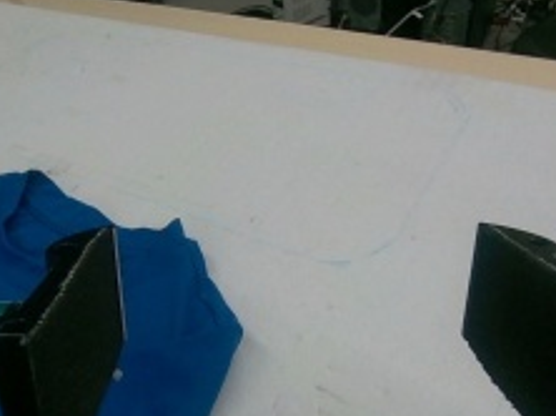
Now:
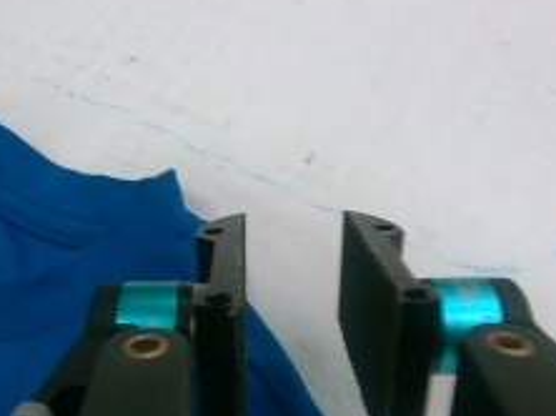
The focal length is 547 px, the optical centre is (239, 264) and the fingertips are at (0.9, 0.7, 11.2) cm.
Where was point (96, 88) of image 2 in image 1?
[140, 191]
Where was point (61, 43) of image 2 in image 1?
[120, 170]
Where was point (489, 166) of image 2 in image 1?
[341, 218]
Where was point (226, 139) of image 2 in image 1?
[210, 212]
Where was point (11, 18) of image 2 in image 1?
[91, 159]
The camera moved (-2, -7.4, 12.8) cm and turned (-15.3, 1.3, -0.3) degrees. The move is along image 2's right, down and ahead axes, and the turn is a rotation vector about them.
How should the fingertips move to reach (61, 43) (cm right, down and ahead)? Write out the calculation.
Same point in image 1: (120, 170)
Lens distortion: small
Corrected for the turn = (120, 170) rotated by (15.3, -1.3, 0.3) degrees = (97, 7)
Shift in x = 97 - 61 = 36 px
Pixels from centre = 97 - 239 = -142 px
Depth = (focal length * move right - pixels from centre * move ahead) / shift = (547 * (-2) - (-142) * 12.8) / 36 = (-1094 - (-1817.6)) / 36 = 723.6 / 36 = 20.1 cm
Right of the camera = (x - centre x) * depth / focal length = (61 - 239) * 20.1 / 547 = -6.5 cm
Down from the camera = (y - centre y) * depth / focal length = (43 - 264) * 20.1 / 547 = -8.1 cm
From the fingertips = (right, down, depth) - fingertips = (-6.5, -8.1, 20.1) - (0.9, 0.7, 11.2) = (-7.4, -8.8, 8.9) cm
Between the fingers? no
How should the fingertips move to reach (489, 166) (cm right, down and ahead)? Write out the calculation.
Same point in image 1: (341, 218)
Lens distortion: small
Corrected for the turn = (341, 218) rotated by (15.3, -1.3, 0.3) degrees = (335, 65)
Shift in x = 335 - 489 = -154 px
Pixels from centre = 335 - 239 = 96 px
Depth = (focal length * move right - pixels from centre * move ahead) / shift = (547 * (-2) - 96 * 12.8) / (-154) = (-1094 - 1228.8) / (-154) = -2322.8 / (-154) = 15.1 cm
Right of the camera = (x - centre x) * depth / focal length = (489 - 239) * 15.1 / 547 = 6.9 cm
Down from the camera = (y - centre y) * depth / focal length = (166 - 264) * 15.1 / 547 = -2.7 cm
From the fingertips = (right, down, depth) - fingertips = (6.9, -2.7, 15.1) - (0.9, 0.7, 11.2) = (6.0, -3.4, 3.9) cm
Between the fingers? no
